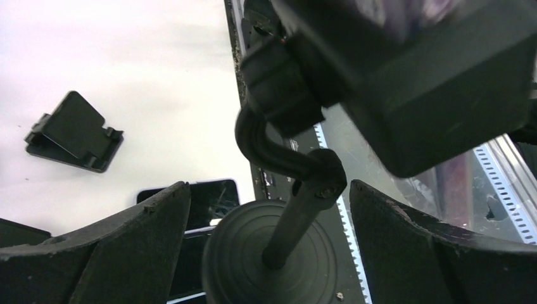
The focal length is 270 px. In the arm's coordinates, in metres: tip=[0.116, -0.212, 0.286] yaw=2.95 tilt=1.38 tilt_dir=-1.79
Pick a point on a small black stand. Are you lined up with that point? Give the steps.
Small black stand: pixel (69, 139)
Where the gripper would land if lowered vertically: (241, 256)
Offset right in the picture ≈ -0.232 m
Offset up in the picture ≈ 0.128 m
Picture right, in the arm's axes = (cos(yaw), sin(yaw)) = (cos(2.95), sin(2.95)) = (-0.982, 0.190)
Picture up, in the arm's axes = (-sin(yaw), cos(yaw)) = (-0.190, -0.982)
Move = offset right · picture right + offset up · picture up = -0.232 · (-0.982, 0.190) + 0.128 · (-0.190, -0.982) = (0.204, -0.170) m
New position = tip + move = (0.116, -0.212) + (0.204, -0.170) = (0.320, -0.382) m
Distance to move = √(0.204² + (-0.170)²) = 0.266 m
Lined up (within 0.02 m)? 0.266 ≥ 0.02, so no
